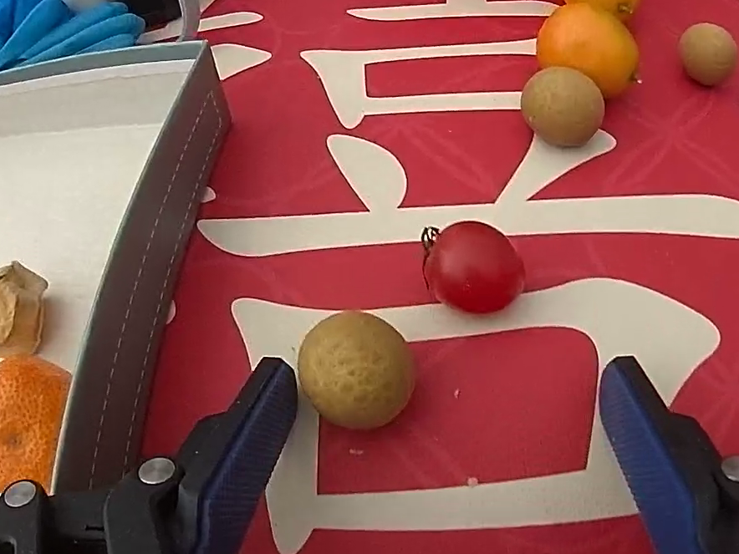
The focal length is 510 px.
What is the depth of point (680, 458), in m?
0.075
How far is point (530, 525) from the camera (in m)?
0.101
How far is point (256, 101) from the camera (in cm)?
17.9
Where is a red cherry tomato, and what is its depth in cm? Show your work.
Location: (475, 269)
Endpoints: (424, 267), (523, 267)
Span in the image = 523 − 424 = 99 px
Real span ≈ 2.4 cm
Distance from the camera = focal length × real span / span in the image = 510 × 2.4 / 99 = 12.4 cm
